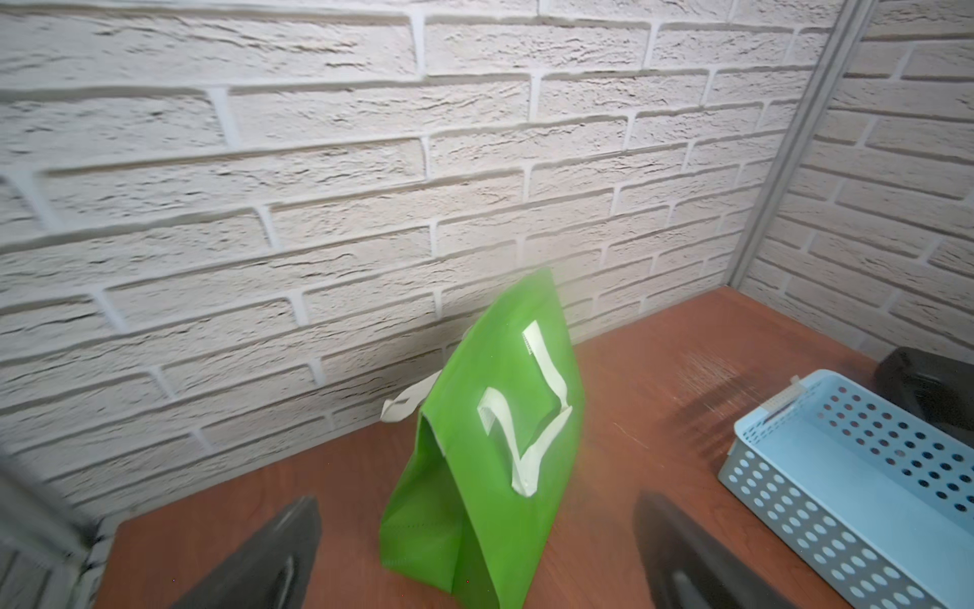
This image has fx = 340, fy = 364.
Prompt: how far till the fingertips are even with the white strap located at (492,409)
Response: 13.7 cm

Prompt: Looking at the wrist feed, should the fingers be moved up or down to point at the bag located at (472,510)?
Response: Down

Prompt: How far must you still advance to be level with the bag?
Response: 8.8 cm

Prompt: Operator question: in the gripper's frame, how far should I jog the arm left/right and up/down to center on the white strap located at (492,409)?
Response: 1.0 cm right and 8.8 cm down

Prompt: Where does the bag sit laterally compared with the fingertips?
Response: 0.5 cm left

